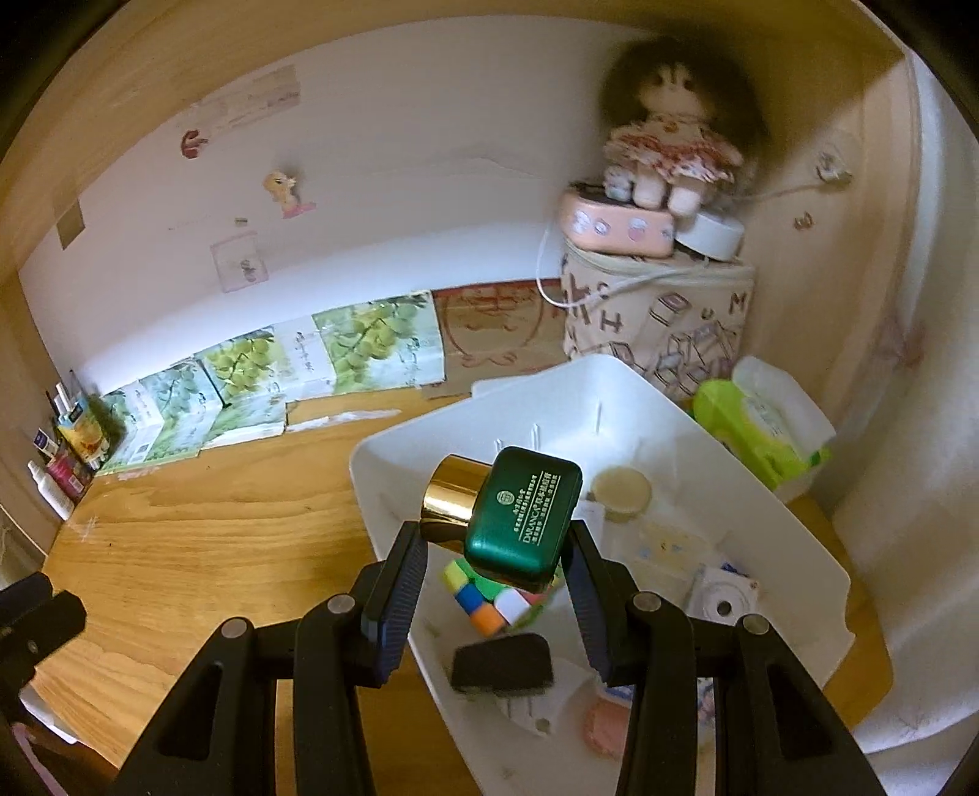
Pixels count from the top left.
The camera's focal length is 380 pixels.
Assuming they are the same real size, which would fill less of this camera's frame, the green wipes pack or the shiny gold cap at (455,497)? The green wipes pack
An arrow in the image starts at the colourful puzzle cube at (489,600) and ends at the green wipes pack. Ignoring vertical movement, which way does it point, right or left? Right
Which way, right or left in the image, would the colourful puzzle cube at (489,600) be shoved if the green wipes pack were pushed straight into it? Left
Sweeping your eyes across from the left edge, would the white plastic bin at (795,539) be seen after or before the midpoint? After
